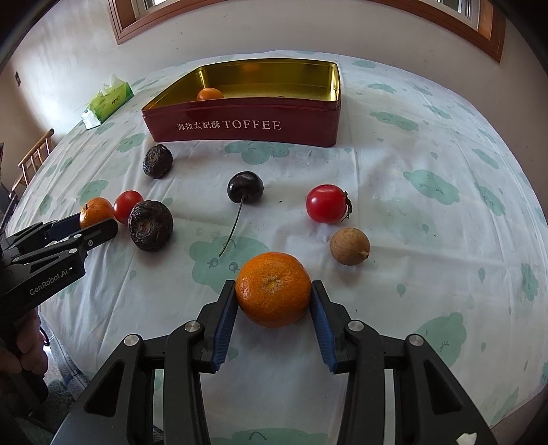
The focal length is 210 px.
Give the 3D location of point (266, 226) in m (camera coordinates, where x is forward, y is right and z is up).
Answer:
(0.154, -0.005, 0.004)

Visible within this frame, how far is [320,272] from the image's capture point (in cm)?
13.3

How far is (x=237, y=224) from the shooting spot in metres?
0.157

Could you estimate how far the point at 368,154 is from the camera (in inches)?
7.41

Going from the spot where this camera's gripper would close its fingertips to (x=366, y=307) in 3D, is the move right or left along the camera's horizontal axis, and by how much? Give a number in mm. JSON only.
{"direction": "right", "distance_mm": 58}

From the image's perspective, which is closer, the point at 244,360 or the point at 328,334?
the point at 328,334

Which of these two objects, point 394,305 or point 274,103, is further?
point 274,103

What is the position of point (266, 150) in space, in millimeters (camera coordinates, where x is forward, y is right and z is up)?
(198, -6, 81)

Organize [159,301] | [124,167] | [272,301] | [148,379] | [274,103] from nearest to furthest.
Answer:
1. [148,379]
2. [272,301]
3. [159,301]
4. [274,103]
5. [124,167]

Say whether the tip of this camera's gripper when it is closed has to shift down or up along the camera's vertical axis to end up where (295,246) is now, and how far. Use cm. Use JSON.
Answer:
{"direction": "up", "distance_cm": 2.7}

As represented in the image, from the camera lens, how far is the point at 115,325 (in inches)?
4.62

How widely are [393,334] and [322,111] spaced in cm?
18.5

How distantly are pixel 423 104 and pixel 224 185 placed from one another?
0.390 m

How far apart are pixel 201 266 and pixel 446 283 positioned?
0.185 meters

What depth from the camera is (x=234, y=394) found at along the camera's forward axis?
0.314 feet

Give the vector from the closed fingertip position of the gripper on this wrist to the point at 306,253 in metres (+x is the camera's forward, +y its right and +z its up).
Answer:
(0.012, 0.021, 0.022)

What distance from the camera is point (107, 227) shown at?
0.147 metres

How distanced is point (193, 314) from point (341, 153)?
18.8 centimetres

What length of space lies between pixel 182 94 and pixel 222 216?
256 millimetres

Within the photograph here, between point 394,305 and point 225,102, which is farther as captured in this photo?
point 225,102

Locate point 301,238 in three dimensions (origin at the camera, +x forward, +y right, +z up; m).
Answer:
(0.147, 0.020, -0.004)

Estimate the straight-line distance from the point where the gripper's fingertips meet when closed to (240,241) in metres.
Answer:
0.044

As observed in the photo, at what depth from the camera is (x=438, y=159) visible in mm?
186

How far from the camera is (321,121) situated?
172mm

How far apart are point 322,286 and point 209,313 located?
0.059 metres

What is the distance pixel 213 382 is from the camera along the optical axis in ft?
0.329

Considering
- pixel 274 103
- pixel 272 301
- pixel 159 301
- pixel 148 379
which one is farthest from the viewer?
pixel 274 103
